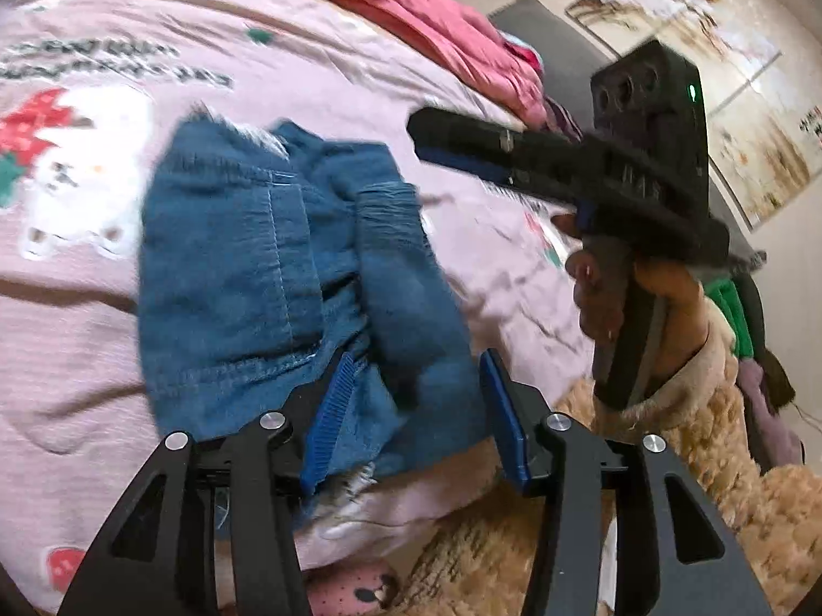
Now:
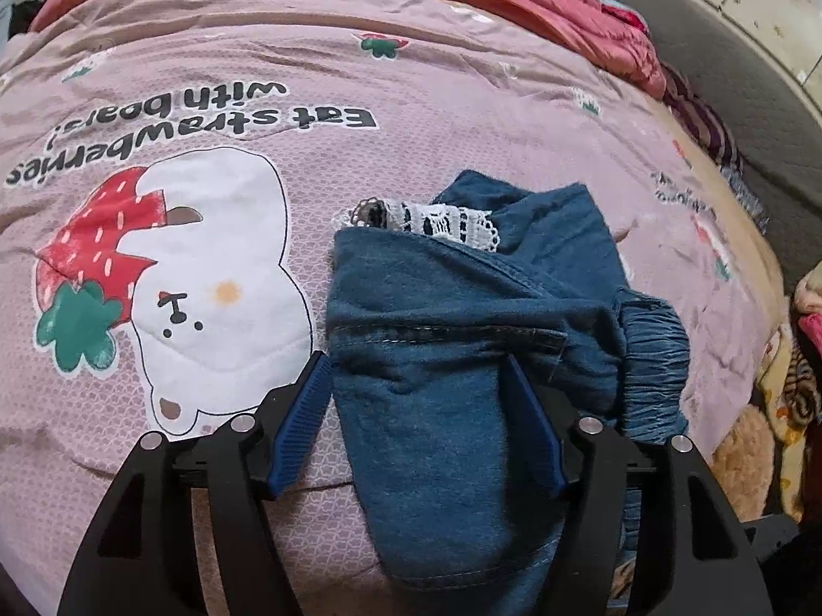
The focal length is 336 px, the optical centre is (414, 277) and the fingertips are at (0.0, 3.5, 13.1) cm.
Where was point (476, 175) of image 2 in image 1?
[288, 122]
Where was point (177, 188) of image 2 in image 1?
[84, 105]
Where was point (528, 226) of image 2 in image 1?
[318, 159]
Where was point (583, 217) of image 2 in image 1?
[373, 162]
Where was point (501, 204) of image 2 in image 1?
[301, 144]
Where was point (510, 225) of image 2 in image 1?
[301, 155]
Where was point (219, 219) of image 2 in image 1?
[107, 129]
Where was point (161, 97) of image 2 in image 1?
[92, 42]
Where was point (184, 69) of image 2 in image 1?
[113, 24]
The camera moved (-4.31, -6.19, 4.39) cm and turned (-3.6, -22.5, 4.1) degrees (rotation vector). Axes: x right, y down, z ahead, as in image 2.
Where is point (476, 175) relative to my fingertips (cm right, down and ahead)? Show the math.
Same point in image 1: (288, 122)
Lens distortion: too large to triangulate
Depth by eye ≈ 17.9 cm
Right of the camera ≈ 3.5 cm
Down from the camera ≈ -5.7 cm
From the fingertips = (right, down, depth) - fingertips = (3.5, -5.7, 17.9) - (0.0, 3.5, 13.1) = (3.5, -9.2, 4.8) cm
Between the fingers? no
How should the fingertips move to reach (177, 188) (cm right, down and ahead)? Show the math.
Same point in image 1: (84, 105)
Lens distortion: too large to triangulate
Depth by eye ≈ 13.6 cm
Right of the camera ≈ -12.1 cm
Down from the camera ≈ -4.5 cm
From the fingertips = (right, down, depth) - fingertips = (-12.1, -4.5, 13.6) - (0.0, 3.5, 13.1) = (-12.1, -8.0, 0.5) cm
Between the fingers? no
